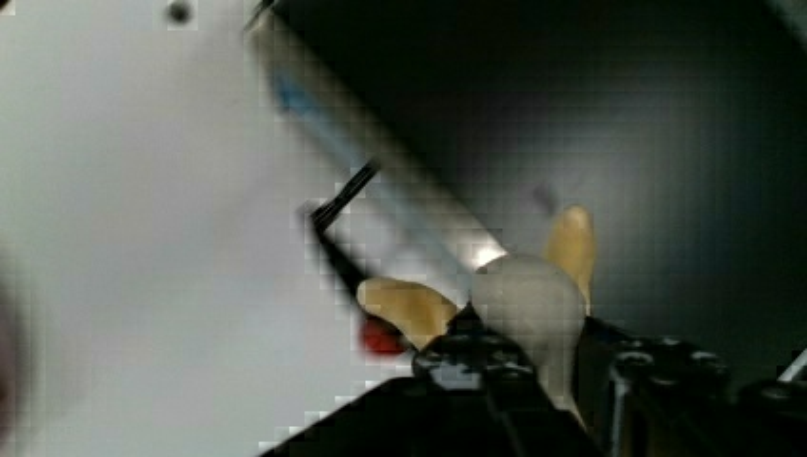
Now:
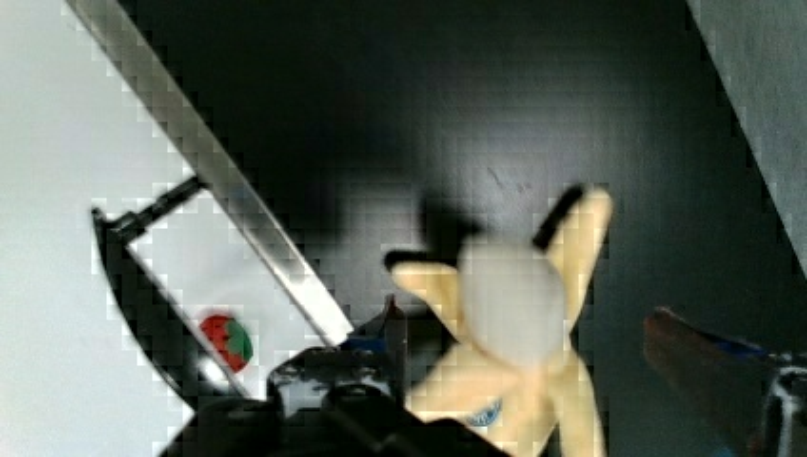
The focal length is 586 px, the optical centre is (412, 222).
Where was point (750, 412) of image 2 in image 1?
on the gripper
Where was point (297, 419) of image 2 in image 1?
on the gripper
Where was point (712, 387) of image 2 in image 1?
on the gripper
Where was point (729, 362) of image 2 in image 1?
on the gripper
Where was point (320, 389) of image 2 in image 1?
on the gripper
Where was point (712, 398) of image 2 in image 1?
on the gripper
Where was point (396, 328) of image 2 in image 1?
on the gripper
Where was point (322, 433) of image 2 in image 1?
on the gripper
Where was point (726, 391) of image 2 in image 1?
on the gripper
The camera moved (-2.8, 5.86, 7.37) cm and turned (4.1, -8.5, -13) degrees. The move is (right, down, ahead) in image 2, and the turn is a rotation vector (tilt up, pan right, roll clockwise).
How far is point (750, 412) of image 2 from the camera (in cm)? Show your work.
Same point in image 1: it moves with the camera, so can't triangulate
Estimated depth ≈ 12.4 cm
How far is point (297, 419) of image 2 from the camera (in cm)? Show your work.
Same point in image 1: it moves with the camera, so can't triangulate
Estimated depth ≈ 10.6 cm
